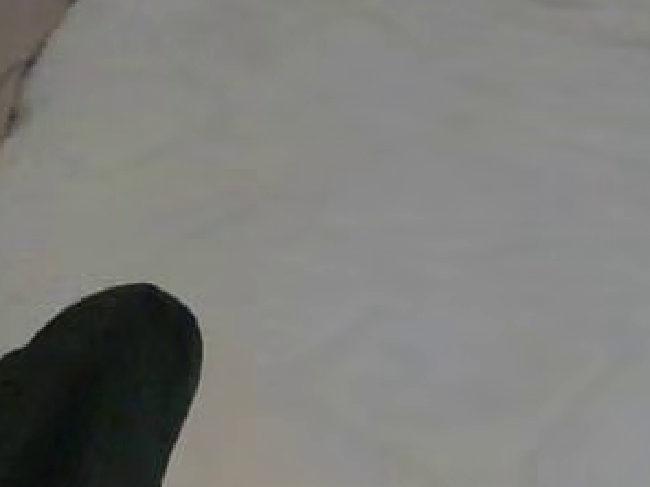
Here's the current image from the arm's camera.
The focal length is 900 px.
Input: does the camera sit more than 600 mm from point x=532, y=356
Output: No
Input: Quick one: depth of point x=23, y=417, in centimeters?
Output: 7.3 cm
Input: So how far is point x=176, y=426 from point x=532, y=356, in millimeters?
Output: 291 mm
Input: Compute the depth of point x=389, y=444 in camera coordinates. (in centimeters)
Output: 33.7 cm
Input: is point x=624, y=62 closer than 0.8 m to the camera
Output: Yes
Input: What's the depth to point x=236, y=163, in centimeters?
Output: 54.0 cm
